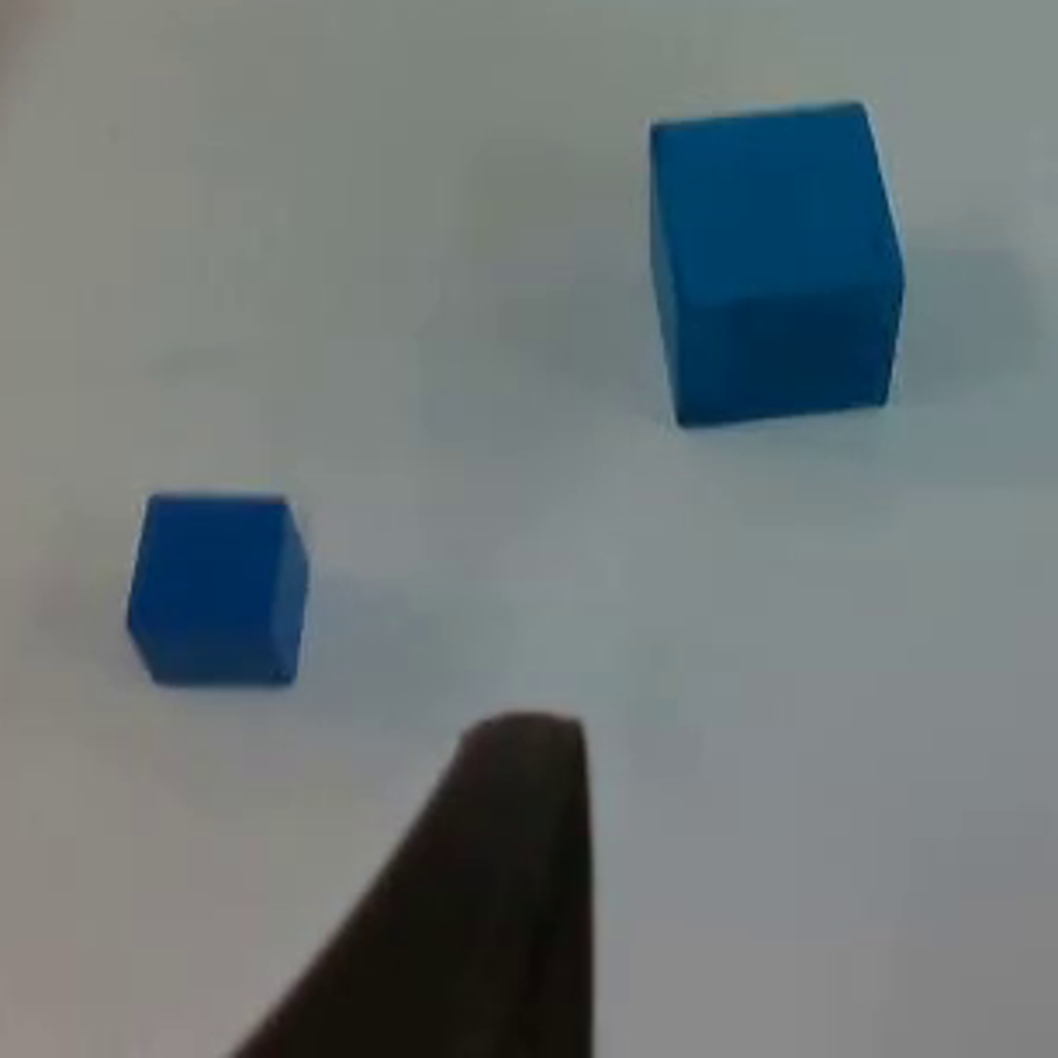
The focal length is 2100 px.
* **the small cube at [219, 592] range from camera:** 41.9 centimeters
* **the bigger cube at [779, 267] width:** 5.4 centimeters
